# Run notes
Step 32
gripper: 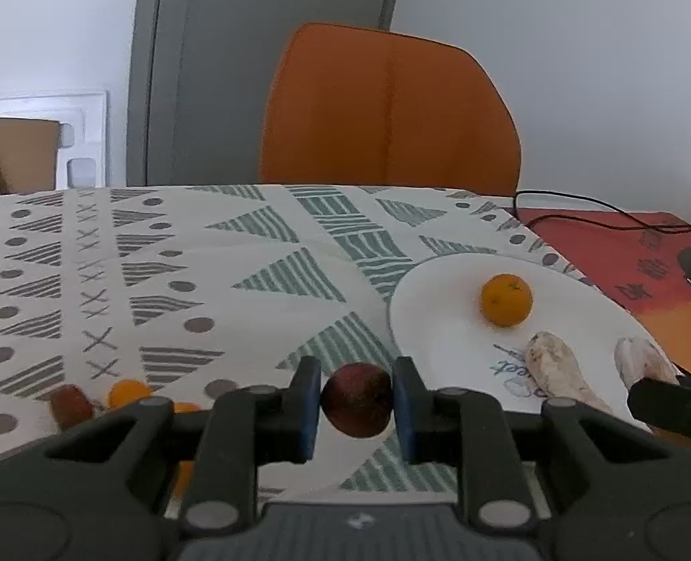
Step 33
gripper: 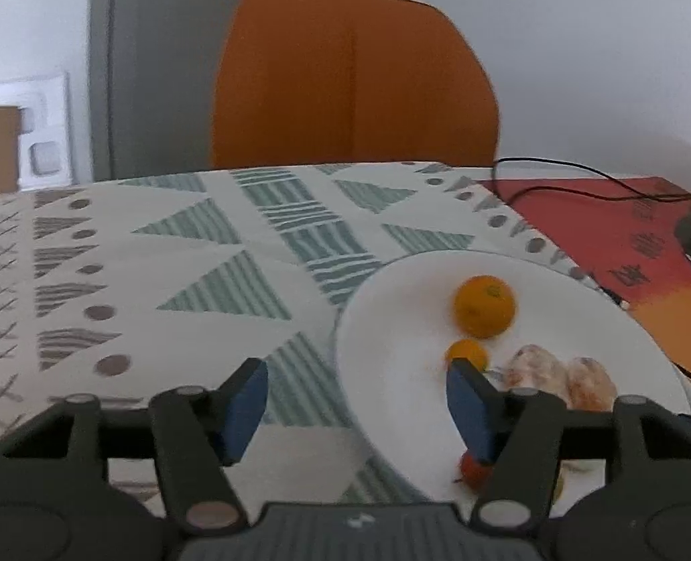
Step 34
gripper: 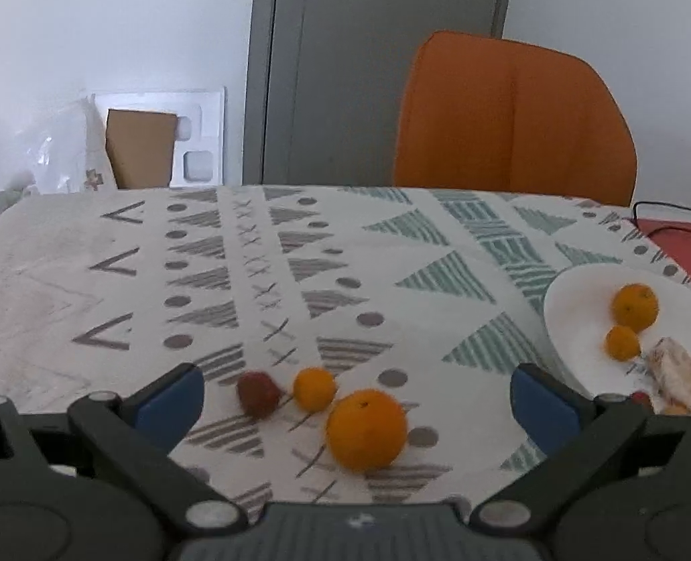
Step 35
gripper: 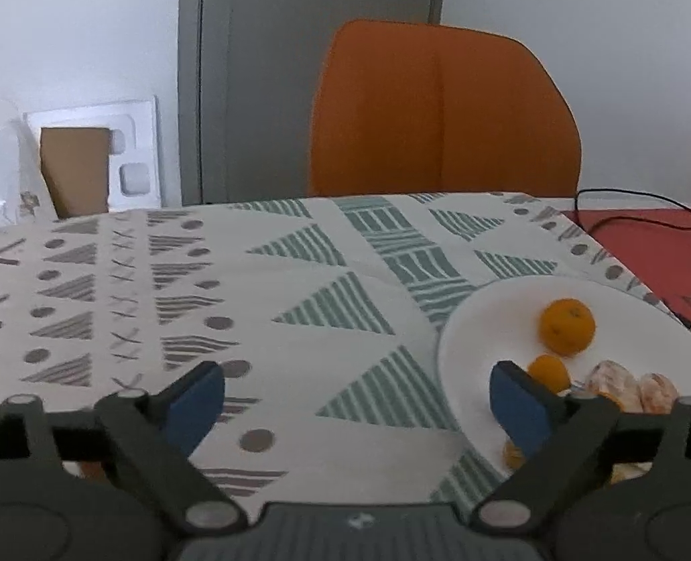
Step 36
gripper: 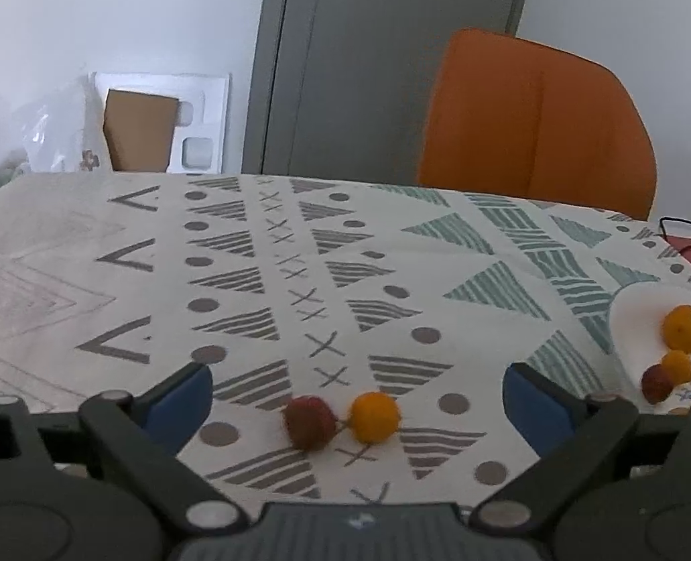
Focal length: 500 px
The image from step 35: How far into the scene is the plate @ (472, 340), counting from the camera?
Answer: roughly 287mm
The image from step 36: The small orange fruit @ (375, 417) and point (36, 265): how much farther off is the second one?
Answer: roughly 59mm
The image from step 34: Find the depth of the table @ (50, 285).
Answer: roughly 325mm
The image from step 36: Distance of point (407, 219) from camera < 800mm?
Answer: yes
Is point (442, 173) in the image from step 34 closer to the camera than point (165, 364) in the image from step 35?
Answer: no
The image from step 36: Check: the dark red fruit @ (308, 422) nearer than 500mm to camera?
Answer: yes
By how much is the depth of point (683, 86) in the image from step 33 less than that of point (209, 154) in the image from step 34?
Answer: 951mm
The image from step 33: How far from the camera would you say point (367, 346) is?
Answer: roughly 248mm
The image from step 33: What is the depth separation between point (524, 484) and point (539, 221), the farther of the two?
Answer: roughly 408mm
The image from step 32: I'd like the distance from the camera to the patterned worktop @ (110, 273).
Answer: roughly 324mm
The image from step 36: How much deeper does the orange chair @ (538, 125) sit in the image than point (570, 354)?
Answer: roughly 447mm
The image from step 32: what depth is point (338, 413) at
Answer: roughly 133mm
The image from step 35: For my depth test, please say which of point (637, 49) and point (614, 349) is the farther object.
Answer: point (637, 49)
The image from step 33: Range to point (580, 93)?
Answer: roughly 859mm
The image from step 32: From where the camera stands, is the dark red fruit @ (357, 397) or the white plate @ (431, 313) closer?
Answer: the dark red fruit
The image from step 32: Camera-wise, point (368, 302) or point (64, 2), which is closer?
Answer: point (368, 302)
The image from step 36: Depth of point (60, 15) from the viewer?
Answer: roughly 1206mm
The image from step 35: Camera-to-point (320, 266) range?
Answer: roughly 380mm
